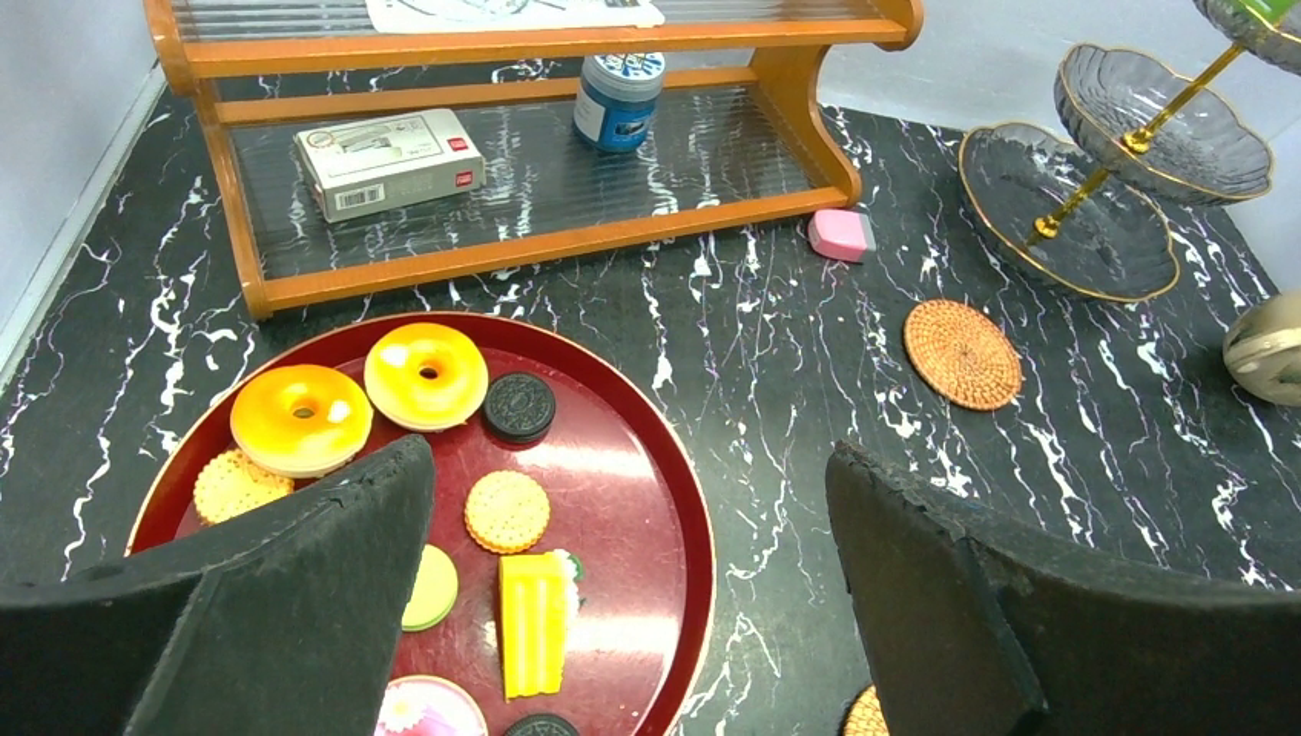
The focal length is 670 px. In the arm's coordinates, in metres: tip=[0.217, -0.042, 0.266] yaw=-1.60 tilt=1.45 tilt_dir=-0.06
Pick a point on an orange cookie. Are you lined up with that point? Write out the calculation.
Orange cookie: pixel (508, 505)
Where the gripper would land, going straight down: (523, 641)
Error right in the image ~ -0.014 m
Error up in the image ~ 0.076 m
Image right, in the arm's axes = (cos(yaw), sin(yaw)) = (cos(-1.60), sin(-1.60)) = (-0.029, -1.000)
Image up, in the arm's axes = (-sin(yaw), cos(yaw)) = (1.000, -0.029)
Move = error right * image right + error up * image up = -0.014 * (-0.029, -1.000) + 0.076 * (1.000, -0.029) = (0.076, 0.012) m
Target = tip + move = (0.217, -0.042) + (0.076, 0.012) = (0.293, -0.030) m
Distance to move = sqrt(0.076**2 + 0.012**2) = 0.077 m
Lined up (within 0.02 m)? 0.077 >= 0.02, so no
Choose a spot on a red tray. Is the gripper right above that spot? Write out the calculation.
Red tray: pixel (608, 460)
Where the gripper would land, going straight down: (523, 641)
Error right in the image ~ 0.046 m
Error up in the image ~ 0.115 m
Image right, in the arm's axes = (cos(yaw), sin(yaw)) = (cos(-1.60), sin(-1.60)) = (-0.029, -1.000)
Image up, in the arm's axes = (-sin(yaw), cos(yaw)) = (1.000, -0.029)
Move = error right * image right + error up * image up = 0.046 * (-0.029, -1.000) + 0.115 * (1.000, -0.029) = (0.114, -0.049) m
Target = tip + move = (0.217, -0.042) + (0.114, -0.049) = (0.331, -0.091) m
Distance to move = sqrt(0.114**2 + (-0.049)**2) = 0.124 m
Lined up (within 0.02 m)? 0.124 >= 0.02, so no
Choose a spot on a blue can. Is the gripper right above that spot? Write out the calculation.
Blue can: pixel (620, 83)
Where the gripper would land, going straight down: (523, 641)
Error right in the image ~ 0.030 m
Error up in the image ~ 0.390 m
Image right, in the arm's axes = (cos(yaw), sin(yaw)) = (cos(-1.60), sin(-1.60)) = (-0.029, -1.000)
Image up, in the arm's axes = (-sin(yaw), cos(yaw)) = (1.000, -0.029)
Move = error right * image right + error up * image up = 0.030 * (-0.029, -1.000) + 0.390 * (1.000, -0.029) = (0.389, -0.041) m
Target = tip + move = (0.217, -0.042) + (0.389, -0.041) = (0.606, -0.083) m
Distance to move = sqrt(0.389**2 + (-0.041)**2) = 0.391 m
Lined up (within 0.02 m)? 0.391 >= 0.02, so no
